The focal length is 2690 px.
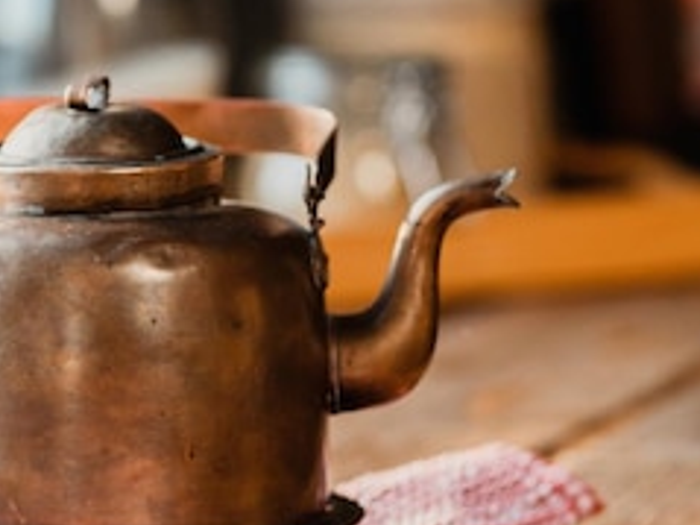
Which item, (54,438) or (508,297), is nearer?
(54,438)

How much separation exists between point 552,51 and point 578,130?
0.08 m

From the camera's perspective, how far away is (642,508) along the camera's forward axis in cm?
130

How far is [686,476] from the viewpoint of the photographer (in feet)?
4.49

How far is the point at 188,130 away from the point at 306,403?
0.16 m

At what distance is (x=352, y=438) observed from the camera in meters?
1.46

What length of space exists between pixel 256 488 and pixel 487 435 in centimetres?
50

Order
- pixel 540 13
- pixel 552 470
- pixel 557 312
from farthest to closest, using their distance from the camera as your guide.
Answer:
pixel 540 13 → pixel 557 312 → pixel 552 470

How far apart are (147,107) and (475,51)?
3.54 ft

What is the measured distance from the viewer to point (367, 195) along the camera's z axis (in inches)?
76.2

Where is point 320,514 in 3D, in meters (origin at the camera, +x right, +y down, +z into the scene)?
(-0.01, 0.10, 1.02)

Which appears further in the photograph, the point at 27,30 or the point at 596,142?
the point at 596,142

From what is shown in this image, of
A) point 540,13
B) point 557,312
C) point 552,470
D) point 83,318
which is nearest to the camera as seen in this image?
point 83,318

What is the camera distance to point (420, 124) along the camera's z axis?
1.93 metres

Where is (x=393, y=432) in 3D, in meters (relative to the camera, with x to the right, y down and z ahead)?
(0.02, 0.09, 1.48)

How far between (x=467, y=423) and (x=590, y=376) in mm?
166

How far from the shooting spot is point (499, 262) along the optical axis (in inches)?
76.9

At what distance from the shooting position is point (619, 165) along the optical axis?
222cm

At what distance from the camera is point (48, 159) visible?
98 centimetres

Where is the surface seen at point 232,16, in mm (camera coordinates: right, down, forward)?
(-95, -200, 2188)

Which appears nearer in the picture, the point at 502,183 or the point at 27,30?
the point at 502,183

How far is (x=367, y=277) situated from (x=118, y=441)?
0.94 meters

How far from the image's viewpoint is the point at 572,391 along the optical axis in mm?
1596
